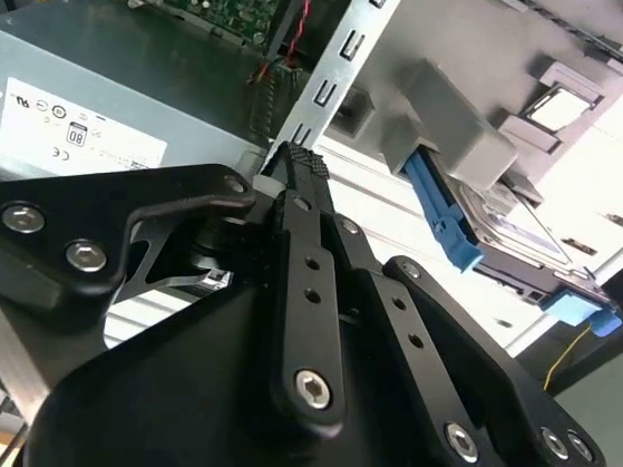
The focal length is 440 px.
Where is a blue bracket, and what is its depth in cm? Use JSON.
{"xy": [444, 216], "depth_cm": 27.2}
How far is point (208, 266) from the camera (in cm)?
10.9
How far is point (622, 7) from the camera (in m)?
0.310
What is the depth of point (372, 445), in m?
0.067
